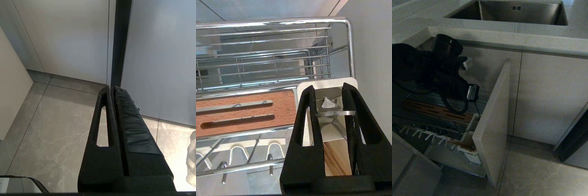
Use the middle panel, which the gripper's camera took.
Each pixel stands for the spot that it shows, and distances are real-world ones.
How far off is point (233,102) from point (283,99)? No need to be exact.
6 cm

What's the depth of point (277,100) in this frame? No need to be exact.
23 cm

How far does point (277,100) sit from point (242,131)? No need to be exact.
6 cm

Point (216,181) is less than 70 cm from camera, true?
yes

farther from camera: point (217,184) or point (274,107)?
point (217,184)

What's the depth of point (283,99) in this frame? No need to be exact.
23 cm

